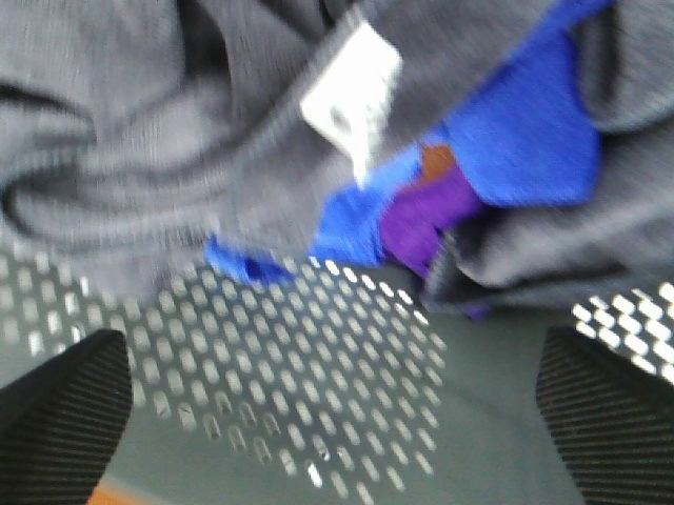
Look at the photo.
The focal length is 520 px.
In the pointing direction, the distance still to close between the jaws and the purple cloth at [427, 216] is 0.136 meters.
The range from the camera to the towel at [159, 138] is 0.171 meters.
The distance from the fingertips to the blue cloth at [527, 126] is 0.105 meters.
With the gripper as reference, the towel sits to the left.
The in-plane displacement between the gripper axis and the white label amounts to 0.004 meters to the right and 0.061 meters up.
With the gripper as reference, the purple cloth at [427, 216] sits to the right.
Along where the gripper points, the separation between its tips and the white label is 0.016 meters.
